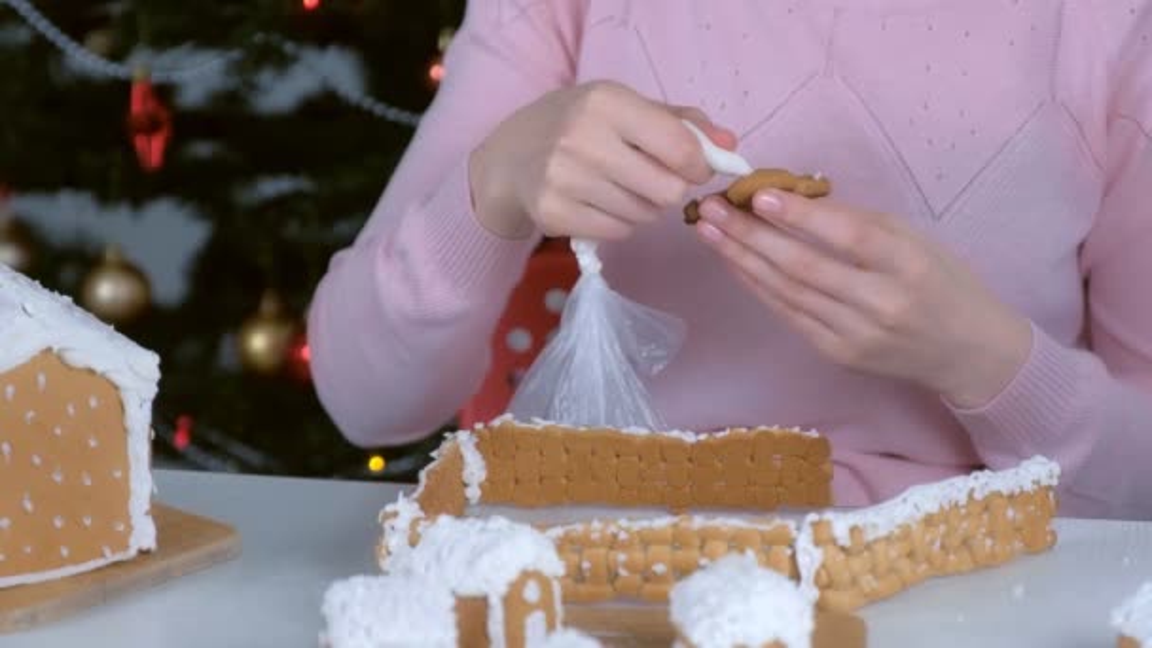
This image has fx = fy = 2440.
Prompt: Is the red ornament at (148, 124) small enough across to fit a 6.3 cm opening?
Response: yes

